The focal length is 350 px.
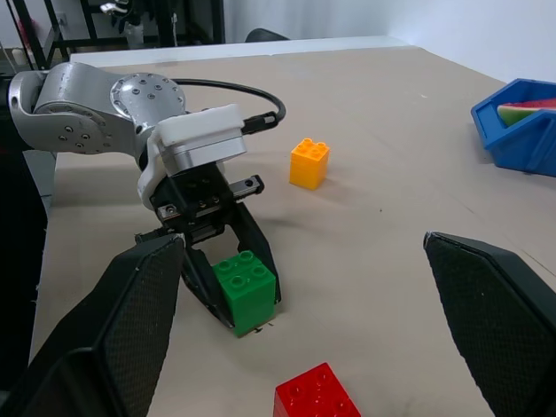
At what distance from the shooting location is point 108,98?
0.823 ft

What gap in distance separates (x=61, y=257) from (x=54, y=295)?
0.037 metres

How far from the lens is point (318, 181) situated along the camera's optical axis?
1.201 feet

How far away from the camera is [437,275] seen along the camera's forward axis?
9.6 centimetres

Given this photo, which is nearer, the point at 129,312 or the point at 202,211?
the point at 129,312

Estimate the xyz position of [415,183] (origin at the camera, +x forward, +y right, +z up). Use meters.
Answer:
(0.385, 0.150, 0.028)

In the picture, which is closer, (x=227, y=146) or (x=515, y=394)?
(x=515, y=394)

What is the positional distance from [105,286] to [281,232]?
23.9 centimetres

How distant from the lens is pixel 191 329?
8.75 inches

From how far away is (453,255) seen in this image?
8.8 cm

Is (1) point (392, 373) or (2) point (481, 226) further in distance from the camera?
(2) point (481, 226)

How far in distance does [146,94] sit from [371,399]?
24.9 cm

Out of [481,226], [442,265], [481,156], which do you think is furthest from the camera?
[481,156]

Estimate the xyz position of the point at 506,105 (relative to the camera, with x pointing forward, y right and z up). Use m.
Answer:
(0.463, 0.303, 0.137)

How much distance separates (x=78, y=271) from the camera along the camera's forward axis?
25.8 centimetres

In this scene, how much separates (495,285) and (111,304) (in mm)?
76

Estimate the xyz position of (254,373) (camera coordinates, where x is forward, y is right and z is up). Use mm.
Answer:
(204, -14, -97)

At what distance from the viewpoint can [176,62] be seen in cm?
70.1

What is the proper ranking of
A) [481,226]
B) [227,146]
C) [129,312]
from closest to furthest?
1. [129,312]
2. [227,146]
3. [481,226]

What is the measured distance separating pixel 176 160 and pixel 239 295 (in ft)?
0.277

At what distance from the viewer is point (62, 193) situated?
13.00 inches

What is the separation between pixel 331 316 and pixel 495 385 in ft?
0.567

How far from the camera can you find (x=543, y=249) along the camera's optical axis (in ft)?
1.022
